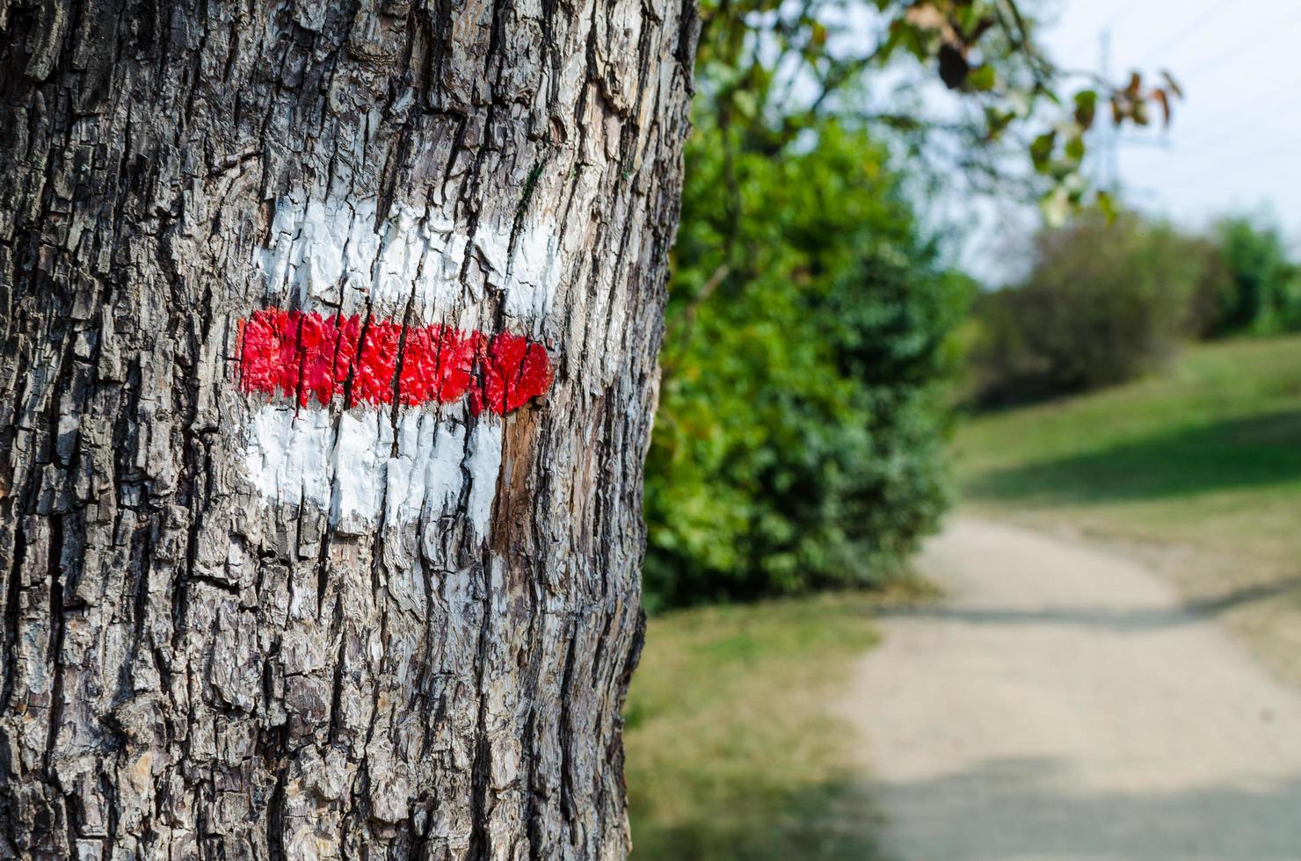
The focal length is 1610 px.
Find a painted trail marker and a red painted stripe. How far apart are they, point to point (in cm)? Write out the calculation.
Painted trail marker: at (381, 370), depth ≈ 54.0 cm
Red painted stripe: at (374, 363), depth ≈ 53.9 cm
Gap in the image plane ≈ 0.3 cm
Depth gap = 54.0 − 53.9 = 0.1 cm
Total distance = √(gap in the image plane² + depth gap²) = √(0.3² + 0.1²) = 0.3 cm
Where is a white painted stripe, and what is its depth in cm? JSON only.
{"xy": [405, 262], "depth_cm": 54.0}
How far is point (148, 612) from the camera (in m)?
0.515
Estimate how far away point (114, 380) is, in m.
0.510
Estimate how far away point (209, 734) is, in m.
0.522
